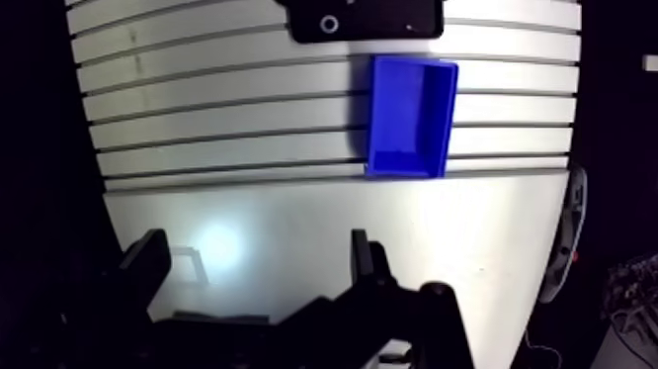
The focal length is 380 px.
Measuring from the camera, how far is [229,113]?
527 mm

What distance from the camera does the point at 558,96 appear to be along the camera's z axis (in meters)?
0.502

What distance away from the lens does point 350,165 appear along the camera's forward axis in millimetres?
560

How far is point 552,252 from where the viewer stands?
0.624 metres

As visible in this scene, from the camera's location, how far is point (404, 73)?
498mm

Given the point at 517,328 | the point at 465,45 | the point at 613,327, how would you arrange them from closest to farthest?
the point at 465,45
the point at 517,328
the point at 613,327

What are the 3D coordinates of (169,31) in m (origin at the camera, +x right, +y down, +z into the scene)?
(-0.226, -0.220, 0.474)

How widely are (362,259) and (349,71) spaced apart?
40.5 centimetres

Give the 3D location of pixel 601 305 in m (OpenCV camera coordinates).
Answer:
(1.718, 0.745, 1.841)

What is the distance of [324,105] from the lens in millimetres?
522

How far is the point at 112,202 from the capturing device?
583 mm

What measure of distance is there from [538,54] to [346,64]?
0.945ft

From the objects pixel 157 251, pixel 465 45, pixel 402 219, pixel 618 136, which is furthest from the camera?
pixel 618 136

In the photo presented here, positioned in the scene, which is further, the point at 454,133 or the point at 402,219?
the point at 402,219

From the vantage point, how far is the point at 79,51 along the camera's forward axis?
1.574 ft

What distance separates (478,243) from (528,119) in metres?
0.223

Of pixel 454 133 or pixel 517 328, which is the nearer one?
pixel 454 133

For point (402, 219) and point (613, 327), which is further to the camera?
point (613, 327)

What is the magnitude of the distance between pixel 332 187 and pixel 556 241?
1.430 ft

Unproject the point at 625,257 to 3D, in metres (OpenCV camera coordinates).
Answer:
(1.793, 0.426, 1.733)

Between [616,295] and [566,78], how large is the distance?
6.695 feet

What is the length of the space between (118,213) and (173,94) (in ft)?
0.803

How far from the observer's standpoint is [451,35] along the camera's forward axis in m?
0.471
